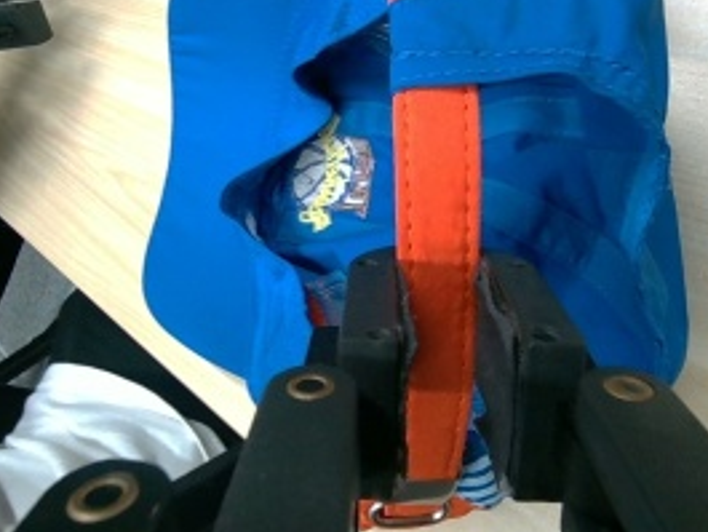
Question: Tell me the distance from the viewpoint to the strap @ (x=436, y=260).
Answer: 10.3 cm

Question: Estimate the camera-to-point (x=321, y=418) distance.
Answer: 6.6 cm

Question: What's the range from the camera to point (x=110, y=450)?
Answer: 37.9 cm

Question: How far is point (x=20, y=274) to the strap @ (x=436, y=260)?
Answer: 191.7 cm

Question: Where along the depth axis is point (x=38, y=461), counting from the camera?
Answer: 38.3 cm

